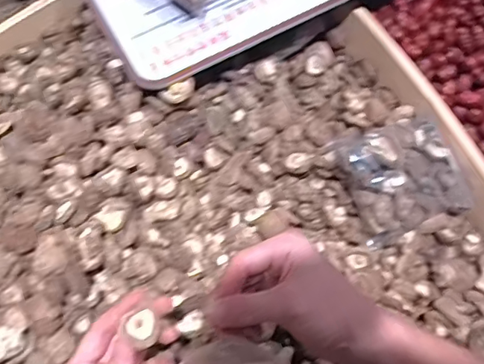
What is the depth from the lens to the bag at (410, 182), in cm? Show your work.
Edge pixels: (376, 127), (417, 228)
Real span across the line of sight ≈ 13.4 cm
Span in pixels = √((417 − 376)² + (228 − 127)²) = 109 px
Focal length ≈ 520 px
Distance = focal length × real span / span in pixels = 520 × 13.4 / 109 = 63.9 cm
